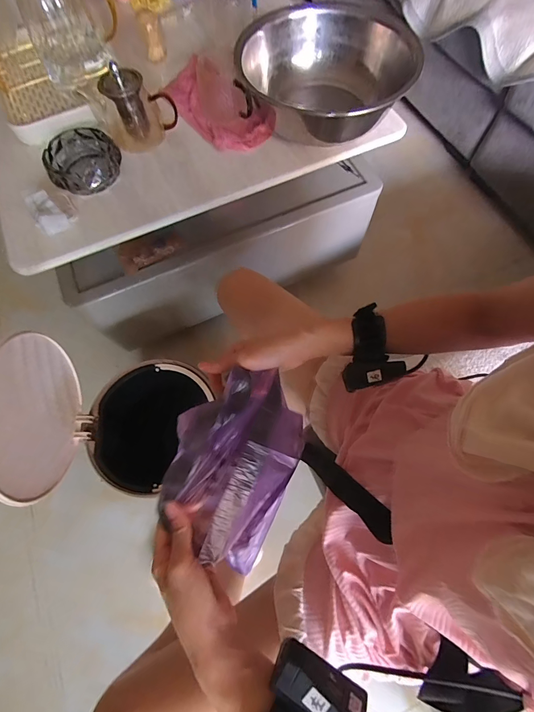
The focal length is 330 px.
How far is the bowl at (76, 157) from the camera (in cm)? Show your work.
Edges: (41, 160), (122, 160)
Actual size ≈ 14.3 cm
Apparent size = 122 − 41 = 81 px
Distance from the camera = focal length × actual size / apparent size = 330 × 14.3 / 81 = 58.3 cm
